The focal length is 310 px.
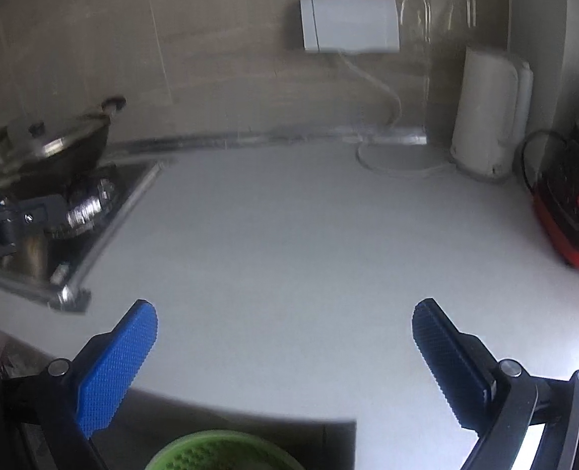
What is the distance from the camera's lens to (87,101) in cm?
66.4

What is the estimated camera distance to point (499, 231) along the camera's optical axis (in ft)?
1.38

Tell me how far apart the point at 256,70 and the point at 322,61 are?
0.14 meters

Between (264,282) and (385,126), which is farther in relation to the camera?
(385,126)

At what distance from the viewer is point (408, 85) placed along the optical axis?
1.905 feet

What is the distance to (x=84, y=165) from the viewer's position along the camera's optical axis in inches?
19.59

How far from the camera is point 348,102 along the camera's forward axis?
628mm

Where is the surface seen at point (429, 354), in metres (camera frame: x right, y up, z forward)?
(0.051, -0.044, 0.099)

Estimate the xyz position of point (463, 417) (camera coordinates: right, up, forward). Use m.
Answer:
(0.052, -0.055, 0.070)

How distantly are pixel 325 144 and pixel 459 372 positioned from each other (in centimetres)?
64.5

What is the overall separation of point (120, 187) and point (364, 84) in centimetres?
57.7

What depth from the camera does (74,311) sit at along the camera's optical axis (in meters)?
0.38

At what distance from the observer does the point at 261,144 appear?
0.70 metres

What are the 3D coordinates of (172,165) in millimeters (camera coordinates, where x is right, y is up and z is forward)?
(-274, 161, 679)

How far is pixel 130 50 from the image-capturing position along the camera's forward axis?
1.872 feet

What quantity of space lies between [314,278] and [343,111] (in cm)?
42.1

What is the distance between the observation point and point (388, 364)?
298mm

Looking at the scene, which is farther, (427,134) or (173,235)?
(427,134)

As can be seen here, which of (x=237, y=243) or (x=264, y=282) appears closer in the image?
(x=264, y=282)

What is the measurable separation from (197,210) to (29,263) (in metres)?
0.37

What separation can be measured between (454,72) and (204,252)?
2.046 feet

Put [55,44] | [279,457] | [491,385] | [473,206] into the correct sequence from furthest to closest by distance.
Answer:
[55,44] → [473,206] → [279,457] → [491,385]

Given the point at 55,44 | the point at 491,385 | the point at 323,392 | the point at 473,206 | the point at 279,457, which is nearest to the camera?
the point at 491,385
